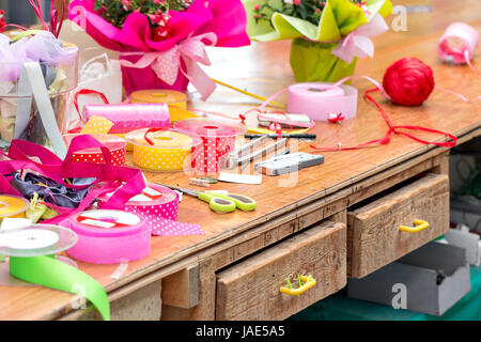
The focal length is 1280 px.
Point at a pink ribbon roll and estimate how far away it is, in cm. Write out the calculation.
Pixel: (158, 211)
Edges: (105, 195), (204, 233)
Size in pixels = sqrt((204 - 105)^2 + (233 - 195)^2) = 106 px
True size ≈ 17.9 cm
Depth = focal length * true size / size in pixels = 1280 * 17.9 / 106 = 216.2 cm
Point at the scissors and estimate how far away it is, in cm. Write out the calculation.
Pixel: (220, 200)
Edges: (157, 183), (255, 206)
Size in pixels = sqrt((255 - 157)^2 + (206 - 183)^2) = 101 px
True size ≈ 17.7 cm
Depth = focal length * true size / size in pixels = 1280 * 17.7 / 101 = 224.3 cm
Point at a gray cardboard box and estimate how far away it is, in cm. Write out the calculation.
Pixel: (418, 280)
Edges: (347, 294), (469, 271)
Size in pixels = sqrt((469 - 347)^2 + (294 - 271)^2) = 124 px
True size ≈ 29.2 cm
Depth = focal length * true size / size in pixels = 1280 * 29.2 / 124 = 301.4 cm
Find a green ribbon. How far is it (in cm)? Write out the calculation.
Pixel: (60, 279)
Edges: (10, 257), (108, 300)
Size in pixels = sqrt((108 - 10)^2 + (300 - 257)^2) = 107 px
True size ≈ 16.1 cm
Depth = focal length * true size / size in pixels = 1280 * 16.1 / 107 = 192.6 cm
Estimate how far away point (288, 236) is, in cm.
236.9
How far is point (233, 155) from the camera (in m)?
2.465
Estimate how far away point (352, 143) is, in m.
2.645
